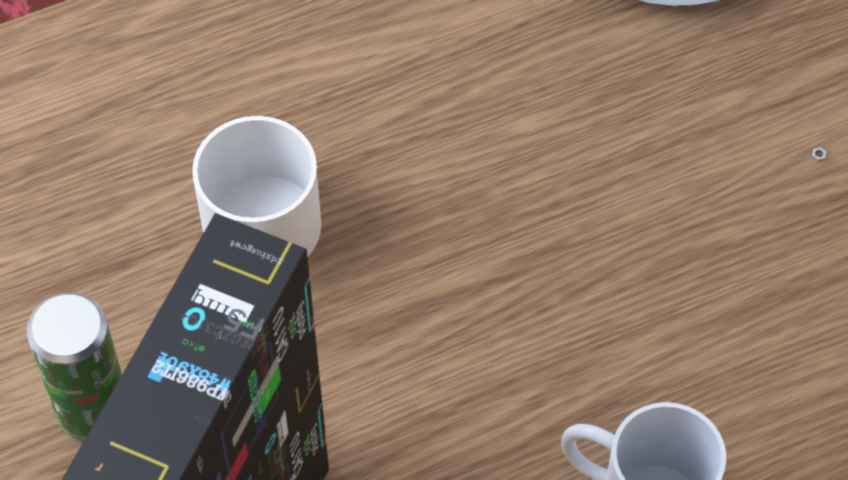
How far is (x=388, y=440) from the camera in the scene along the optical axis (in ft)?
4.99

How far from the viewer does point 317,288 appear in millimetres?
1581

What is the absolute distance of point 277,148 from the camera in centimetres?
158.7

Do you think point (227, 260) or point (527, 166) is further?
point (527, 166)

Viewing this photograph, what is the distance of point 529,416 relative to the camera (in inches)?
60.20

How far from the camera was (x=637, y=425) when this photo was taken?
1.44m

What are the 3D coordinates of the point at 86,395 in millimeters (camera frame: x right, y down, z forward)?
(-229, 106, 1451)

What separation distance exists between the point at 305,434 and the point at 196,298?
0.21 m

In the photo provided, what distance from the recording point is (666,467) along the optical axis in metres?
1.50

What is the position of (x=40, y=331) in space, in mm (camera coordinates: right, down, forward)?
(-253, 60, 1413)

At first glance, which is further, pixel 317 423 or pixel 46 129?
pixel 46 129

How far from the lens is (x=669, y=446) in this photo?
1.48 metres

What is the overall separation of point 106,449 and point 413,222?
486 mm

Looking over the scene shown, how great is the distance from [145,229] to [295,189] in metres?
0.12

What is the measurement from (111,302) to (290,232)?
0.15m

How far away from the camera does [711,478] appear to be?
1.45 metres

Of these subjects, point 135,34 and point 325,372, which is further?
point 135,34
